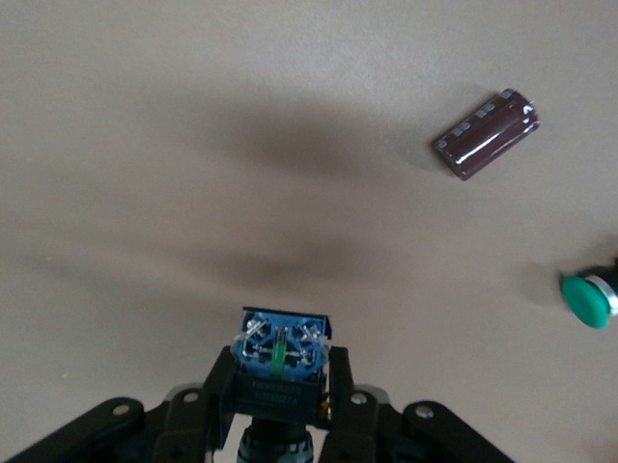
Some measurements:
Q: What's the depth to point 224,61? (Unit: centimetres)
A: I'd estimate 23 cm.
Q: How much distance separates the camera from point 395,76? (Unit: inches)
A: I'd say 9 in.
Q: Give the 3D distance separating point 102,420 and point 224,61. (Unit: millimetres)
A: 200 mm or so.
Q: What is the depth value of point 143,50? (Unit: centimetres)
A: Roughly 23 cm from the viewpoint.
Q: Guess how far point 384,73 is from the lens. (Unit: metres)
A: Estimated at 0.23 m.
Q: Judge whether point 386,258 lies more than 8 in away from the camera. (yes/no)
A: Yes
